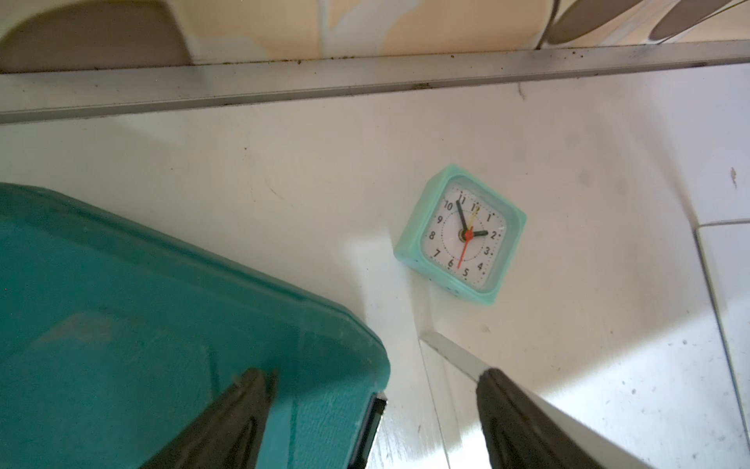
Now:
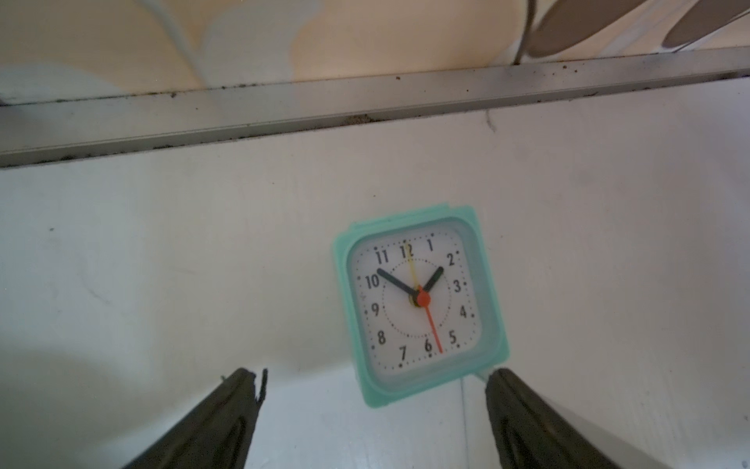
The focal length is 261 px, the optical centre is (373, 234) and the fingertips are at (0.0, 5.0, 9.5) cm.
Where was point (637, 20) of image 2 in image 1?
[630, 17]
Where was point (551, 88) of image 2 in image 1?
[562, 69]
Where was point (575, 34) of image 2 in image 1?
[584, 27]
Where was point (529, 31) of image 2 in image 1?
[551, 23]
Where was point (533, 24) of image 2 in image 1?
[554, 18]
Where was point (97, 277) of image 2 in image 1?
[274, 181]
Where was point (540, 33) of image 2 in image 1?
[559, 25]
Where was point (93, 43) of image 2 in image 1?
[270, 23]
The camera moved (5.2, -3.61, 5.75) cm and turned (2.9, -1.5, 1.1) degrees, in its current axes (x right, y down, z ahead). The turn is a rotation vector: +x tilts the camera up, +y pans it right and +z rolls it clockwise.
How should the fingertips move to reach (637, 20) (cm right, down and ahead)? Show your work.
In image 1: (630, 17)
Lens distortion: small
With the camera's turn undone = (630, 17) rotated by (-2.9, 1.5, -1.1) degrees = (629, 29)
Shift in y = 29 - 20 = 9 px, too small to triangulate
Depth: about 17.0 cm
Right of the camera: about 17.2 cm
Down from the camera: about -13.1 cm
From the fingertips = (right, down, depth) - fingertips = (17.2, -13.1, 17.0) - (0.0, 5.0, 9.5) = (17.2, -18.1, 7.5) cm
Between the fingers? no
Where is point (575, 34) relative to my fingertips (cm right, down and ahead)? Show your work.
In image 1: (584, 27)
Lens distortion: small
With the camera's turn undone = (584, 27) rotated by (-2.9, 1.5, -1.1) degrees = (583, 40)
Shift in x = 583 - 575 = 8 px, too small to triangulate
Depth: about 16.8 cm
Right of the camera: about 13.0 cm
Down from the camera: about -12.0 cm
From the fingertips = (right, down, depth) - fingertips = (13.0, -12.0, 16.8) - (0.0, 5.0, 9.5) = (13.0, -17.0, 7.3) cm
Between the fingers? no
